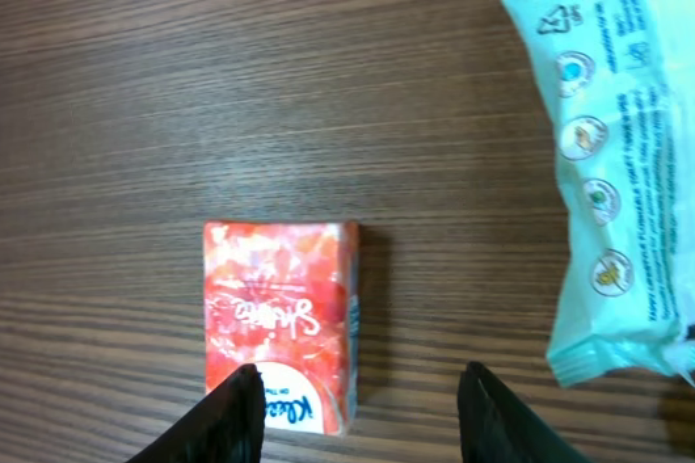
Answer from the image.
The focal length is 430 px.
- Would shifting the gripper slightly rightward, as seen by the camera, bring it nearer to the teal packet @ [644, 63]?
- yes
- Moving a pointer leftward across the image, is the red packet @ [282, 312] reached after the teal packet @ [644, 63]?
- yes
